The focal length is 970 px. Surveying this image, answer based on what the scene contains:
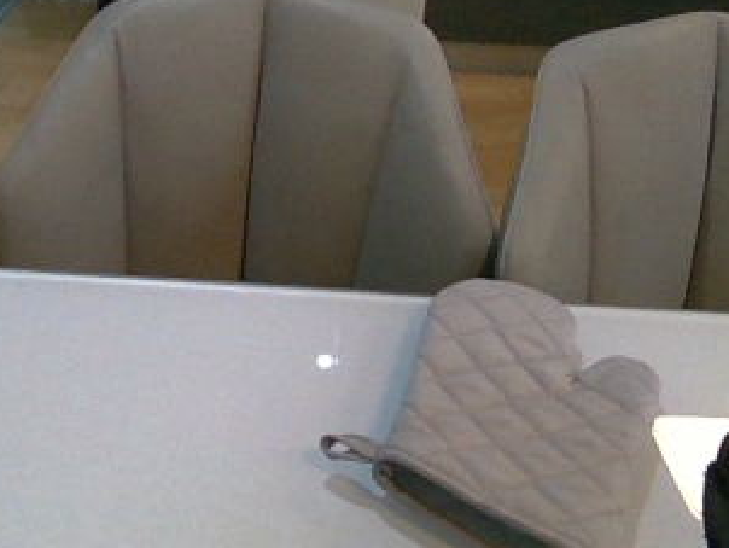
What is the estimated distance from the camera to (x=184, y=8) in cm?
87.6

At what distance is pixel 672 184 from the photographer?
95.1cm

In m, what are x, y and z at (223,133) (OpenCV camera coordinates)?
(-0.139, -0.137, 0.933)

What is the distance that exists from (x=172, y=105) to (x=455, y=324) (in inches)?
14.56

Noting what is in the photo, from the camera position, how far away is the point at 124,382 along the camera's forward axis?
2.156 ft

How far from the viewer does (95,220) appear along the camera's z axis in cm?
90.9

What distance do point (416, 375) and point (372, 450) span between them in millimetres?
74

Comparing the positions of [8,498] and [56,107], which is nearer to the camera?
[8,498]

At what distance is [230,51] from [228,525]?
1.639ft

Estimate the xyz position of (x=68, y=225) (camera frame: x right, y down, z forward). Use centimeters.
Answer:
(-27.9, -4.6, 88.1)

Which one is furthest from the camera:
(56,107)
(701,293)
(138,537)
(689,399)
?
(701,293)

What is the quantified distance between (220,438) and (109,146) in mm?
386

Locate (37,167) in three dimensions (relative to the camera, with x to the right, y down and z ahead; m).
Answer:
(-0.294, -0.096, 0.834)

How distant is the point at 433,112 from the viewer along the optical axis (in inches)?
35.17

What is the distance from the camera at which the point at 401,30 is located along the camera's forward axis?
0.915 m

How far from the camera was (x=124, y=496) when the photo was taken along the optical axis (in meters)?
0.564

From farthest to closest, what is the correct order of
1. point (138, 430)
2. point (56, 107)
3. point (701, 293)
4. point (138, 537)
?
point (701, 293) → point (56, 107) → point (138, 430) → point (138, 537)

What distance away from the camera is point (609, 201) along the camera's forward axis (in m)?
0.927

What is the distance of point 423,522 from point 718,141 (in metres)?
0.546

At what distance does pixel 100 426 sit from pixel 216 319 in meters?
0.147

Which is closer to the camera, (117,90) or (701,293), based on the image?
(117,90)

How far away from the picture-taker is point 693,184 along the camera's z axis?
961 millimetres

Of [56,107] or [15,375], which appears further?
[56,107]
